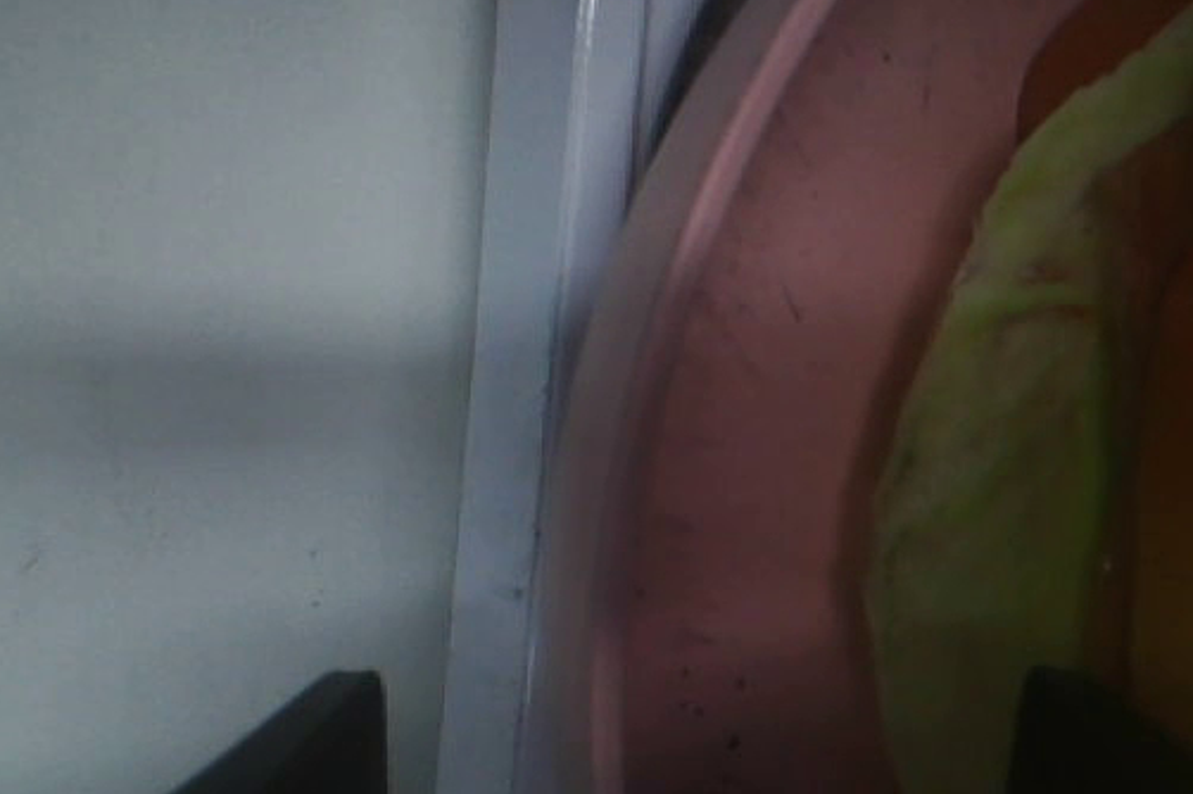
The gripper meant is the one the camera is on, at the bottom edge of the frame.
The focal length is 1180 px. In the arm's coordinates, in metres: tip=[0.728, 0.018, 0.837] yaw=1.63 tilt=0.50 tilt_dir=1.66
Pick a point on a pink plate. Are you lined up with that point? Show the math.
Pink plate: pixel (754, 519)
Going straight down, the gripper lands at: (539, 590)
Error right in the image ≈ 0.022 m
Error up in the image ≈ 0.012 m
Image right, in the arm's axes = (cos(yaw), sin(yaw)) = (cos(1.63), sin(1.63)) = (-0.059, 0.998)
Image up, in the arm's axes = (-sin(yaw), cos(yaw)) = (-0.998, -0.059)
Move = error right × image right + error up × image up = 0.022 × (-0.059, 0.998) + 0.012 × (-0.998, -0.059) = (-0.013, 0.021) m
Target = tip + move = (0.728, 0.018) + (-0.013, 0.021) = (0.715, 0.039) m
Distance to move = √((-0.013)² + 0.021²) = 0.025 m
Lined up (within 0.02 m)? 0.025 ≥ 0.02, so no
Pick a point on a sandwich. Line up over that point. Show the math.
Sandwich: pixel (1179, 398)
Going straight down, the gripper lands at: (539, 590)
Error right in the image ≈ 0.065 m
Error up in the image ≈ 0.029 m
Image right, in the arm's axes = (cos(yaw), sin(yaw)) = (cos(1.63), sin(1.63)) = (-0.059, 0.998)
Image up, in the arm's axes = (-sin(yaw), cos(yaw)) = (-0.998, -0.059)
Move = error right × image right + error up × image up = 0.065 × (-0.059, 0.998) + 0.029 × (-0.998, -0.059) = (-0.033, 0.063) m
Target = tip + move = (0.728, 0.018) + (-0.033, 0.063) = (0.695, 0.081) m
Distance to move = √((-0.033)² + 0.063²) = 0.071 m
Lined up to begin with (within 0.02 m)? 0.071 ≥ 0.02, so no
